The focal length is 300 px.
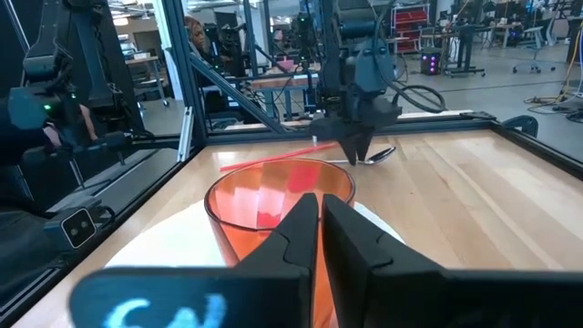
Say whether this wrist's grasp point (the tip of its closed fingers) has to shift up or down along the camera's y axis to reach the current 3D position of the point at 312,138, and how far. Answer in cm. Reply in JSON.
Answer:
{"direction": "up", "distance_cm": 8.0}

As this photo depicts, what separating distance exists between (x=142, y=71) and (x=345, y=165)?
12.460 ft

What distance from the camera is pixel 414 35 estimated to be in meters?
4.175

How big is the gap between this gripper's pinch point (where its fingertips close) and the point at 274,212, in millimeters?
98

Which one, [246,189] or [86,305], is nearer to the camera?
[86,305]

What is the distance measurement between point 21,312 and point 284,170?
33.4 centimetres

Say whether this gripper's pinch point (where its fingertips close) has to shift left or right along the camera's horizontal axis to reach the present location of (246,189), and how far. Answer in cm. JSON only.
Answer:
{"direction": "left", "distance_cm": 4.1}

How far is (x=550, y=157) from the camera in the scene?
51.4 centimetres

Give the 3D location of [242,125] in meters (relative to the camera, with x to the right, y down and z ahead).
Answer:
(-0.136, -0.107, 0.836)

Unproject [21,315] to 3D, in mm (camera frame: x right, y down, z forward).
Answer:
(-284, 161, 308)

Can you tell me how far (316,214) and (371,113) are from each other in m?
0.433

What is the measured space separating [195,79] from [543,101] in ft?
12.798

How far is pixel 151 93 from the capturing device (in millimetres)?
3711

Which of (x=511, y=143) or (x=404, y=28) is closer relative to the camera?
(x=511, y=143)

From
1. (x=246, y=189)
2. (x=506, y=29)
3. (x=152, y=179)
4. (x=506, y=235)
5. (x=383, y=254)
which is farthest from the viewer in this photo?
(x=506, y=29)

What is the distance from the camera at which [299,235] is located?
0.072 metres

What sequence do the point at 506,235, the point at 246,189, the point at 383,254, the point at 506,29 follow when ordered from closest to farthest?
the point at 383,254 → the point at 246,189 → the point at 506,235 → the point at 506,29

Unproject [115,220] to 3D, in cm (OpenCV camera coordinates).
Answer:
(-27.1, 8.8, 45.0)

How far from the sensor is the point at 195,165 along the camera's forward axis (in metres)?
0.666

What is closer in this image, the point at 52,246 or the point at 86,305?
the point at 86,305

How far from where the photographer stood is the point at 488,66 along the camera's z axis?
4.484 metres

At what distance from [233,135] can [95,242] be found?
1.449ft

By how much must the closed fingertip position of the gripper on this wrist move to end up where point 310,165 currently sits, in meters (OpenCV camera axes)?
(0.003, -0.017, 0.094)

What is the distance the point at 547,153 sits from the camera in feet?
1.718

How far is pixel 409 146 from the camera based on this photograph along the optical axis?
0.650 meters

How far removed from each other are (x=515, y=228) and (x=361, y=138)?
266 mm

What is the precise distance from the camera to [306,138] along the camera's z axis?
0.764m
